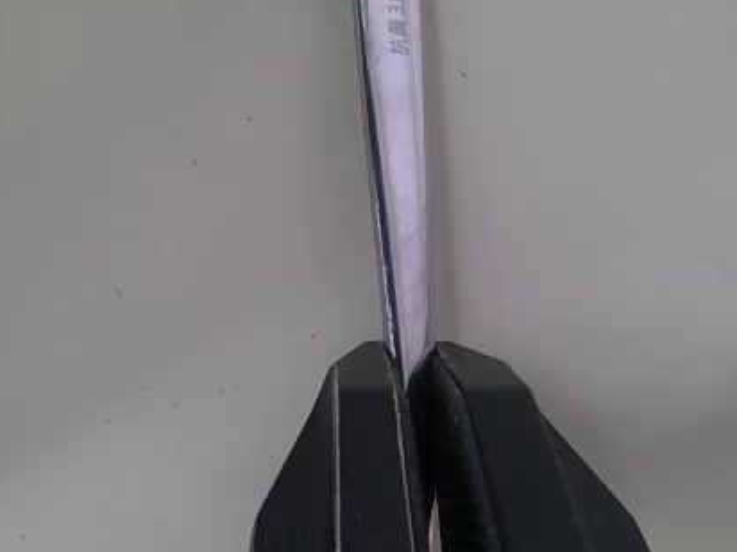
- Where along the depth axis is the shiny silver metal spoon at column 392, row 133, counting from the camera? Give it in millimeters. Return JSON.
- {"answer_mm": 104}
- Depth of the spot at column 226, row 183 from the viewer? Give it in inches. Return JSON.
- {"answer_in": 4.3}
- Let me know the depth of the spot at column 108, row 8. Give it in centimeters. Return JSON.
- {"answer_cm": 11.6}
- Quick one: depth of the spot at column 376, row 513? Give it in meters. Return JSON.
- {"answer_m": 0.063}
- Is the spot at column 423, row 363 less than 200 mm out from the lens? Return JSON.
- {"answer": true}
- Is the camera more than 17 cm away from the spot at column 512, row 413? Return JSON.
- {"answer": false}
